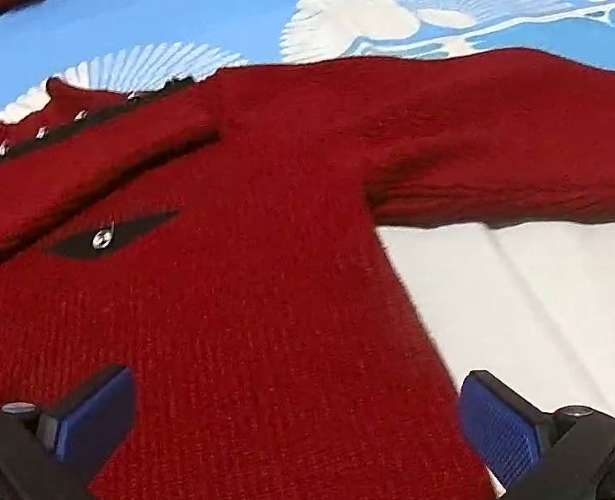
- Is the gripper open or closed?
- Open
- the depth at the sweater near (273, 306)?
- 264 millimeters
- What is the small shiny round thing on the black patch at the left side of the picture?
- A silver-colored button
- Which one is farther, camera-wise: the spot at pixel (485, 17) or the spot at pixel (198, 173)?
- the spot at pixel (485, 17)
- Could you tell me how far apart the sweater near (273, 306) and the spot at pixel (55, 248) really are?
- 139 millimeters
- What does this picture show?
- A dark red knit sweater with black trim lies on a white surface beside a blue and white patterned fabric, seen between two gripper fingers.
